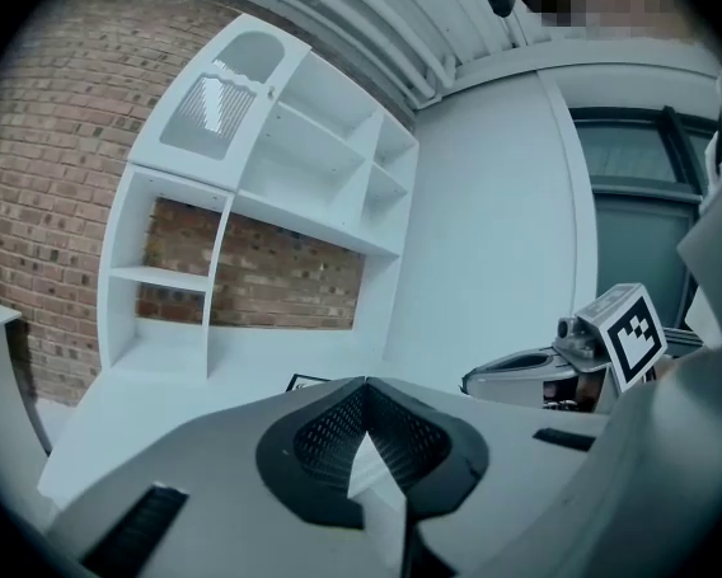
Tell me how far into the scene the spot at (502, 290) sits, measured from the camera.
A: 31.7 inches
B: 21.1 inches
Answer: A: 31.7 inches
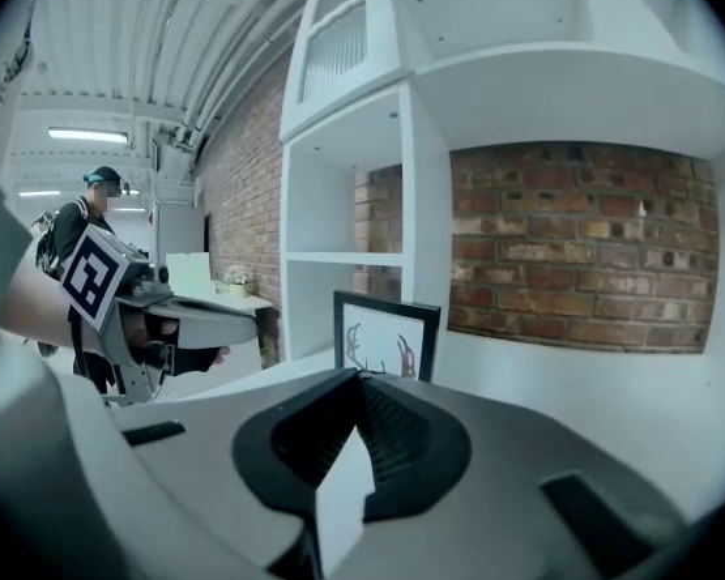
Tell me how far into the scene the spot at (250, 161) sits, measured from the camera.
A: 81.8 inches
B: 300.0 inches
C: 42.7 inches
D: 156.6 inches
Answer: C: 42.7 inches
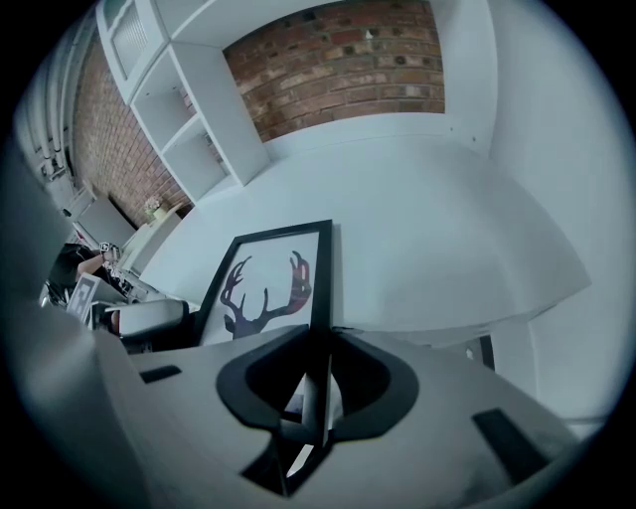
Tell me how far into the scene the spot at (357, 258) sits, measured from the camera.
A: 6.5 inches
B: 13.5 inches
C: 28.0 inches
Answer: A: 6.5 inches
